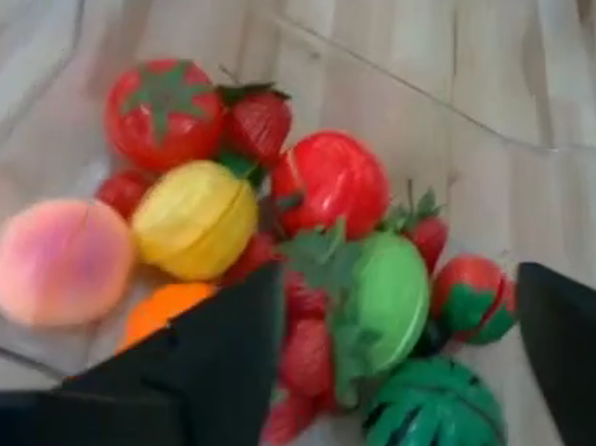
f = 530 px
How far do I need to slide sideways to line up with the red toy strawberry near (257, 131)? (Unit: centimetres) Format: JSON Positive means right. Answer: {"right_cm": -5.8}
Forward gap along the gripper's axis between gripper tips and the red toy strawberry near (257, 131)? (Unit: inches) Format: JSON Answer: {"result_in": 6.2}
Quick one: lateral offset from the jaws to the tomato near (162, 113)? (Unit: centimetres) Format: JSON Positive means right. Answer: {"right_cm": -9.6}
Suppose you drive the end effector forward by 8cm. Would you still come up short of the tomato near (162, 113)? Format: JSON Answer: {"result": true}
